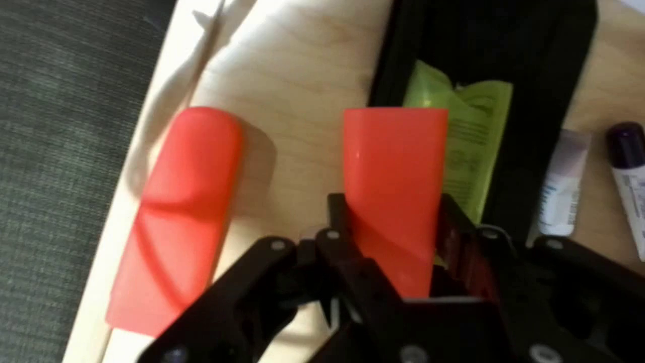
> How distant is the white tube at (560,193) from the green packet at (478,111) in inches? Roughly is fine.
3 in
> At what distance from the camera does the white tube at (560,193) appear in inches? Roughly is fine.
8 in
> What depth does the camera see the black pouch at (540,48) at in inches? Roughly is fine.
7 in
